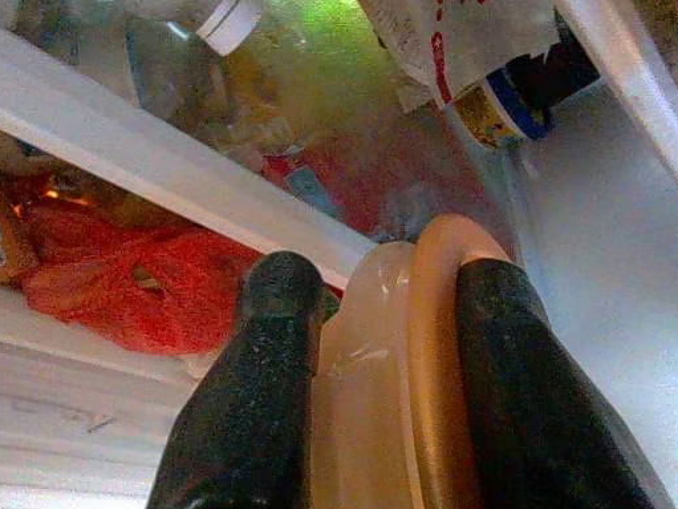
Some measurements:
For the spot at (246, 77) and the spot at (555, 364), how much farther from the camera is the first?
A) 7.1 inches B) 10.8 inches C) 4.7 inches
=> B
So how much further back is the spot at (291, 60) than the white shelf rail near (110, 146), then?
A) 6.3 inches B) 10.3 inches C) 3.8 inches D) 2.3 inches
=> A
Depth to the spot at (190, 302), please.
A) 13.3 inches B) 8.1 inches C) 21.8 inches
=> A
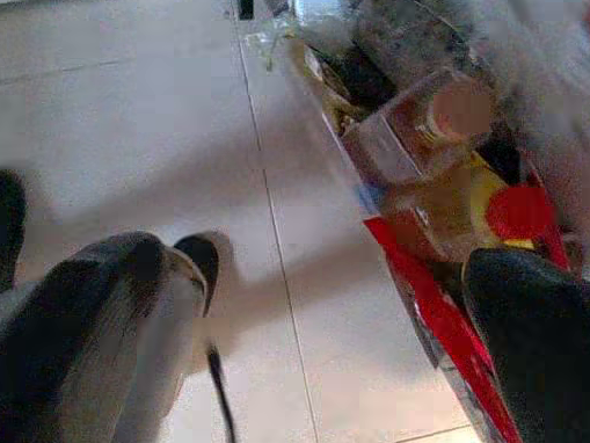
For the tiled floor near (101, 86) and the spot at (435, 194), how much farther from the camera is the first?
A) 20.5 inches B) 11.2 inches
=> B
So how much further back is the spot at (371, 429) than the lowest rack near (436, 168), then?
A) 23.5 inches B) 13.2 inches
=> B
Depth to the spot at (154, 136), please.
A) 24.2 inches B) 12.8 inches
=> A
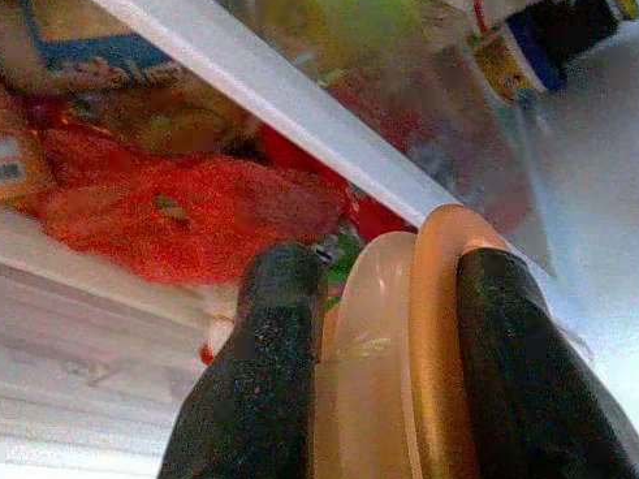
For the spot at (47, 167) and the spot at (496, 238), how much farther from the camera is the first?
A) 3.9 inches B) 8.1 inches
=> B
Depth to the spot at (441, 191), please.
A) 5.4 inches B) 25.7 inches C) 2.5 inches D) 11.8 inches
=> D
